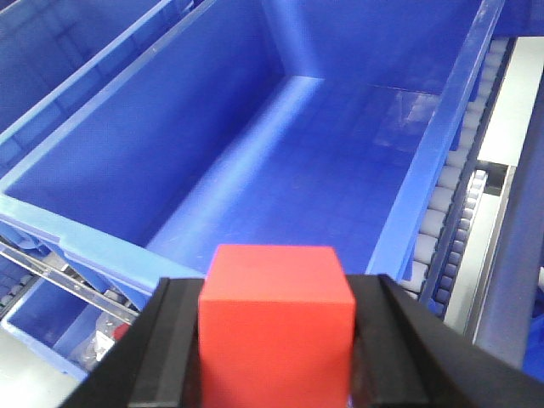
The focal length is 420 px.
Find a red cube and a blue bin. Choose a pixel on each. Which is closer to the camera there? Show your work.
Red cube: pixel (276, 314), depth: about 8.7 cm
Blue bin: pixel (282, 122), depth: about 62.1 cm
Depths: 8.7 < 62.1
Closer to the camera: red cube
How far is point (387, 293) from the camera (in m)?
0.10
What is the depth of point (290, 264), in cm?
10.2
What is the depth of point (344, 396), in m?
0.10
